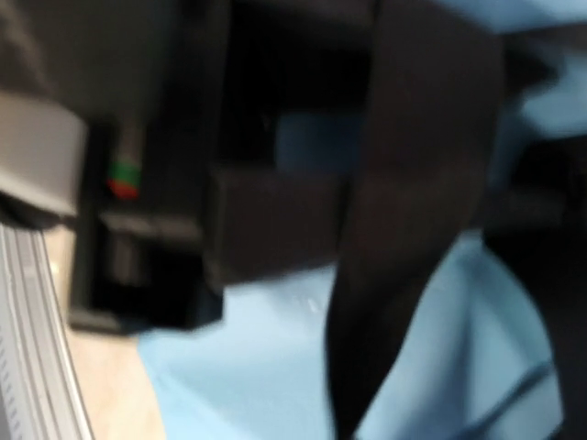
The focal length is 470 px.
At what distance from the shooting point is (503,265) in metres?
0.11

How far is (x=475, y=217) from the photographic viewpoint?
89 millimetres

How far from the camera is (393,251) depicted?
0.278ft

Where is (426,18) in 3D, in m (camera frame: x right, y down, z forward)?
(0.027, -0.039, 0.085)

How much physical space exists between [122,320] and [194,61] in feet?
0.16

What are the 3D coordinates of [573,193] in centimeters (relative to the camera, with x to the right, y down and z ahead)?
(6.8, -0.6, 10.1)

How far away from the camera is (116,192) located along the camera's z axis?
0.08 m

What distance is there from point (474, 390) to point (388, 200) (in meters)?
0.05

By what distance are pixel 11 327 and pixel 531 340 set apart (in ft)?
1.25

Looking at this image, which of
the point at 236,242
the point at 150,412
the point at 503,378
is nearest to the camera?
the point at 236,242

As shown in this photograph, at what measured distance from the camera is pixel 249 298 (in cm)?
15.4

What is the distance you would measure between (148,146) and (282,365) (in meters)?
0.09

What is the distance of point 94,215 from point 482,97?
76 millimetres

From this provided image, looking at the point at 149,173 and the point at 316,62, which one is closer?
the point at 149,173

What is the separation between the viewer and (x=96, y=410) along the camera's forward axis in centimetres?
24.8

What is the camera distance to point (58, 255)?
0.30 m

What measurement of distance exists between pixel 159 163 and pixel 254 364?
0.09 metres

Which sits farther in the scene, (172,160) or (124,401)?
(124,401)

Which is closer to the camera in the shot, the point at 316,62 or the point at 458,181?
the point at 458,181

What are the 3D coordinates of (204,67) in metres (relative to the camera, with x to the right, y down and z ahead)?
(-0.016, -0.028, 0.083)

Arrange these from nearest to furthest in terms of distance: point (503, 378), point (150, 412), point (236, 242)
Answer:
point (236, 242) < point (503, 378) < point (150, 412)

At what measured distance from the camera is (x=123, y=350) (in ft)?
0.77

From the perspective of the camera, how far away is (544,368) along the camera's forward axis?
9.4cm
